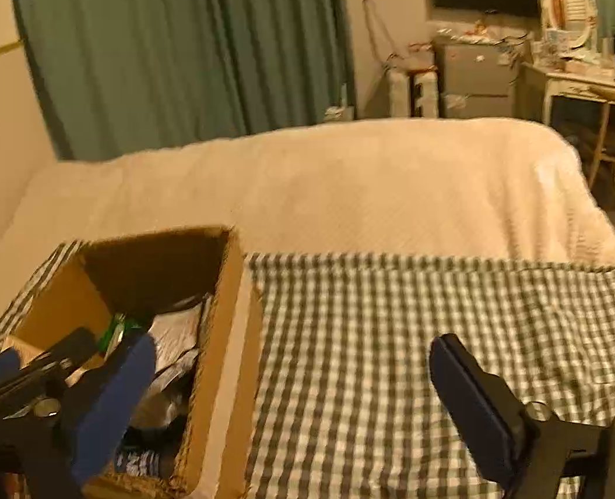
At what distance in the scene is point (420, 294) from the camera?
1.356ft

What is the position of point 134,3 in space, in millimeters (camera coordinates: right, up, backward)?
(-736, 1051, -1140)

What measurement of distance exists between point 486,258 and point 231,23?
2.104m

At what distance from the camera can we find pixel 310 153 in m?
0.620

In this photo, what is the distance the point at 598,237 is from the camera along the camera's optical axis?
414mm

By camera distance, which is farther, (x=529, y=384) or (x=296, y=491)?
(x=529, y=384)

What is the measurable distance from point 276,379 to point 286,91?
2.084 m

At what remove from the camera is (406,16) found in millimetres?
1688

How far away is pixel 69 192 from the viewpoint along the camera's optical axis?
0.705 meters

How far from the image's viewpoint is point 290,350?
1.262ft

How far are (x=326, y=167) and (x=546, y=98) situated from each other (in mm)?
1638

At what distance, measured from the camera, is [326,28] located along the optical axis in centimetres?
183.9

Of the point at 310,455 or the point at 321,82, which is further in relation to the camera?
the point at 321,82

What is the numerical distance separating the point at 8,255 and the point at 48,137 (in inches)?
18.14

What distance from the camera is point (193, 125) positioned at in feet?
5.727

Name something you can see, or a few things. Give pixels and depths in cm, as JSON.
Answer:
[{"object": "checked blanket", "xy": [470, 309], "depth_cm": 38.6}]

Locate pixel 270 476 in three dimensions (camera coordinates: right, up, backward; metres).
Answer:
(-0.031, -0.200, -0.270)

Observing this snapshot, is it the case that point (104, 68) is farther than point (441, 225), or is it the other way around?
point (104, 68)
